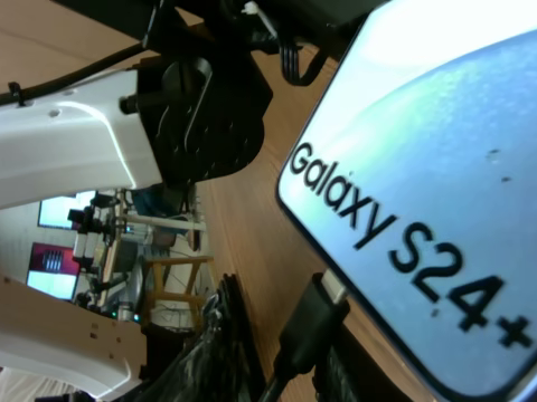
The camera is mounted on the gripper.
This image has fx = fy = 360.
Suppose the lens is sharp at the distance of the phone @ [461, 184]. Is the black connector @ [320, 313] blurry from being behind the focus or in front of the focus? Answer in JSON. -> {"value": "behind the focus"}
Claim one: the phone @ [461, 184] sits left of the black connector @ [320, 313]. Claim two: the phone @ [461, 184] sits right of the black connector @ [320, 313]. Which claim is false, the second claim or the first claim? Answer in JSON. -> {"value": "the first claim"}
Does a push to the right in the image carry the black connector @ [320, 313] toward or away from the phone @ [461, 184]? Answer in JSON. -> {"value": "toward"}
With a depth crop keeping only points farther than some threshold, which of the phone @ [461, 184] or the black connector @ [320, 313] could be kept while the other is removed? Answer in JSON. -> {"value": "the black connector"}
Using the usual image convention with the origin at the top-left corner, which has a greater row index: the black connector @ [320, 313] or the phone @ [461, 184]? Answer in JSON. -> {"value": "the black connector"}
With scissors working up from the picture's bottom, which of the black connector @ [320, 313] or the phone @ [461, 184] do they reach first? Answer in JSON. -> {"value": "the black connector"}
